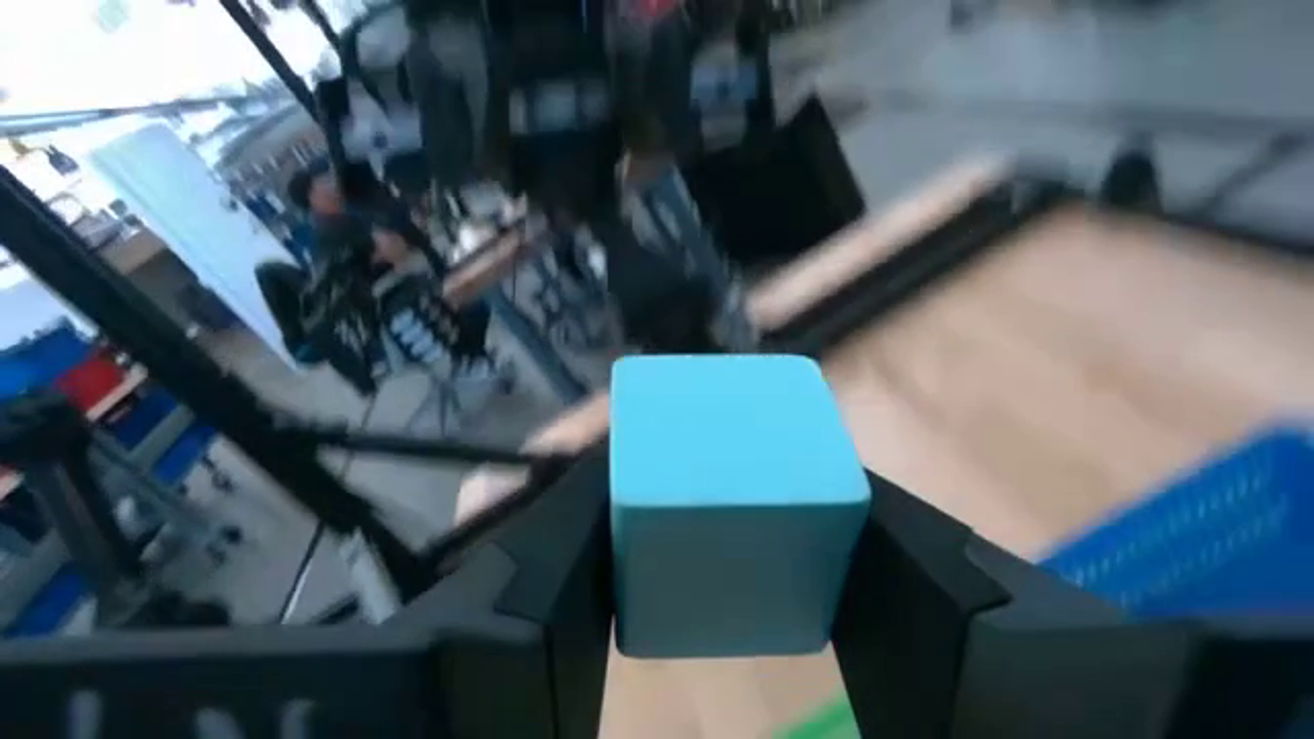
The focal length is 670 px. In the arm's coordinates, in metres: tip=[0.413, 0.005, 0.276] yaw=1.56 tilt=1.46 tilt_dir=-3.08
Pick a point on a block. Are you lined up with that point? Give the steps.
Block: at (742, 493)
Going straight down, the gripper lands at: (719, 476)
Offset right in the picture ≈ 0.009 m
Offset up in the picture ≈ -0.028 m
Picture right, in the arm's axes = (cos(yaw), sin(yaw)) = (cos(1.56), sin(1.56)) = (0.011, 1.000)
Picture up, in the arm's axes = (-sin(yaw), cos(yaw)) = (-1.000, 0.011)
Move = offset right · picture right + offset up · picture up = 0.009 · (0.011, 1.000) + (-0.028) · (-1.000, 0.011) = (0.028, 0.009) m
New position = tip + move = (0.413, 0.005) + (0.028, 0.009) = (0.441, 0.014) m
Distance to move = √(0.028² + 0.009²) = 0.029 m
Lined up (within 0.02 m)? 0.029 ≥ 0.02, so no
